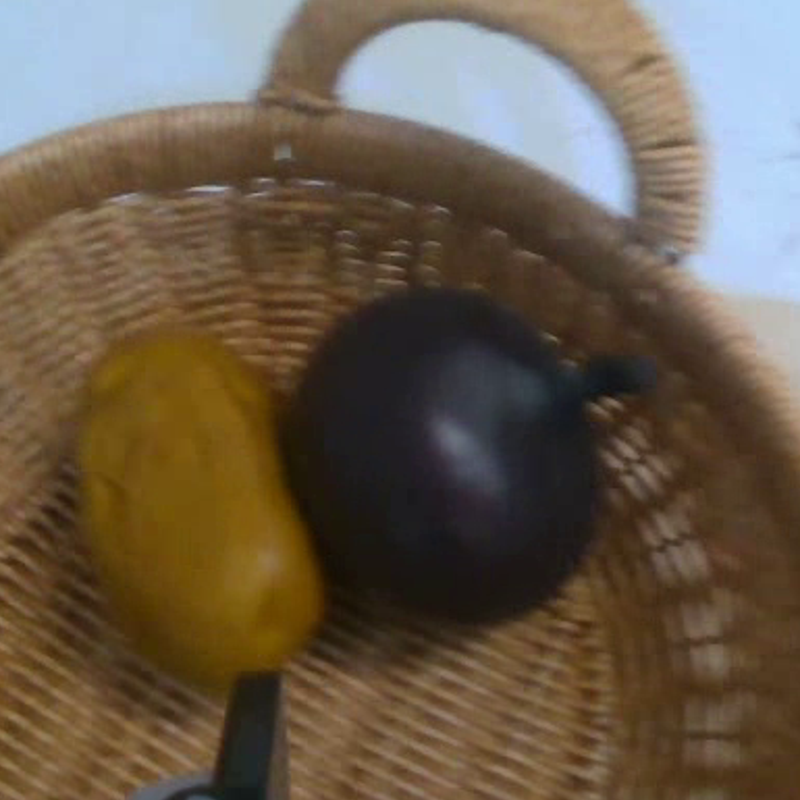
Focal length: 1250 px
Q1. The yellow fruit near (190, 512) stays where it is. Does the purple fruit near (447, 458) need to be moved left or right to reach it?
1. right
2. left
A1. 2

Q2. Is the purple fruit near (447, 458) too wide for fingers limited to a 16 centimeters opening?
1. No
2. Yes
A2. 1

